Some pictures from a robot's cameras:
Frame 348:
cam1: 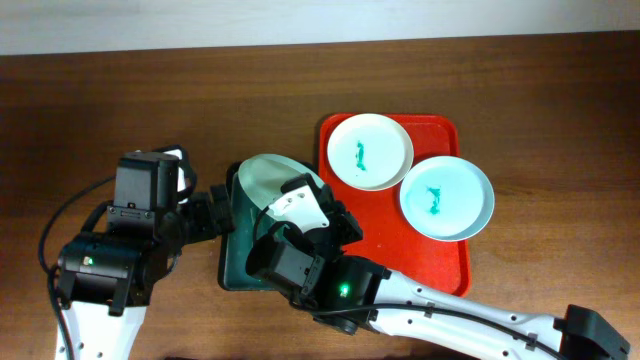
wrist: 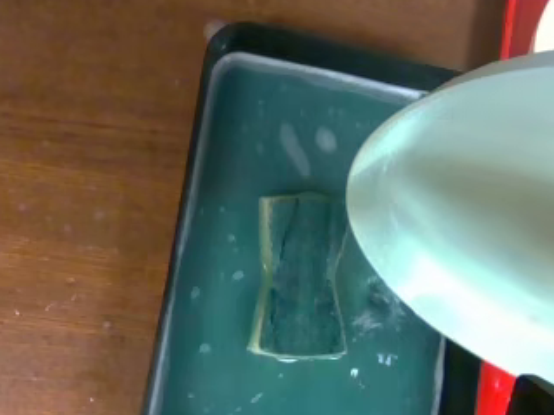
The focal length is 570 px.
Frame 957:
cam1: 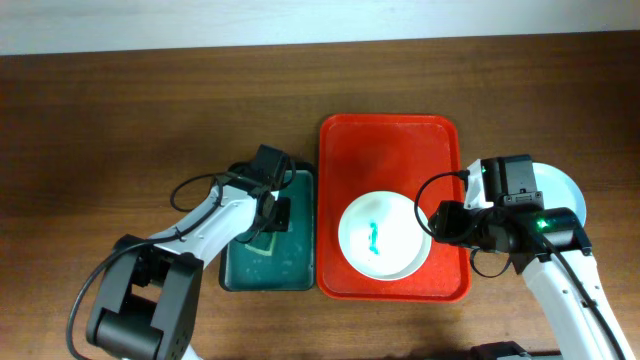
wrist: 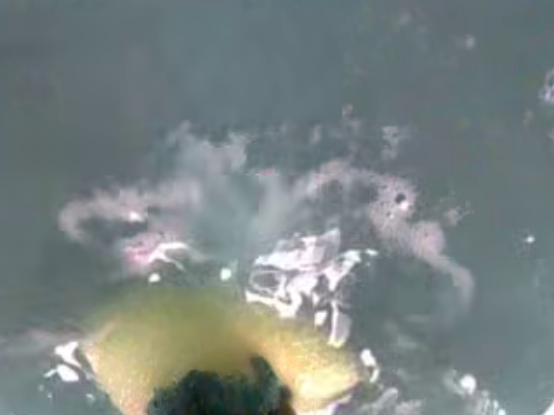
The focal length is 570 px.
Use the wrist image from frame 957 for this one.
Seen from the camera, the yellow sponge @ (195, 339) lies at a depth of 3.5 in.
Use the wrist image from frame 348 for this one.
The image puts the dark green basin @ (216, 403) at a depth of 12.9 in.
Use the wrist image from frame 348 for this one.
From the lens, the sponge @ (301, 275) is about 13.6 in away.
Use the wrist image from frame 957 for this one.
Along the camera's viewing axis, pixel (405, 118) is 3.4 in out.
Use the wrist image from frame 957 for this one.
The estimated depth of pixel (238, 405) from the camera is 3.7 in.
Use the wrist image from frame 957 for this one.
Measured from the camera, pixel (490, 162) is 3.5 in away.
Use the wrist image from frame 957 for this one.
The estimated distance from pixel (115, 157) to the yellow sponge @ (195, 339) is 1.2 in.
